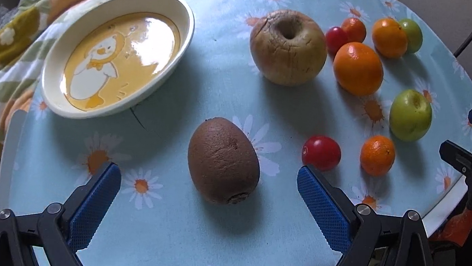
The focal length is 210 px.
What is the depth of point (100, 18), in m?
0.258
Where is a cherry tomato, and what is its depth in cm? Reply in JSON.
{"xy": [321, 152], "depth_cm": 13.8}
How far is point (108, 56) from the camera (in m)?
0.231
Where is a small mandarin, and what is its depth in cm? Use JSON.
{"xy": [376, 154], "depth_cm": 12.7}
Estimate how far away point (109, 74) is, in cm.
21.6
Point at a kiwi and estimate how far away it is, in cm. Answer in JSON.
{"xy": [223, 159], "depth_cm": 13.1}
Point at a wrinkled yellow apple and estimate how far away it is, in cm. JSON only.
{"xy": [288, 47], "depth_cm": 15.3}
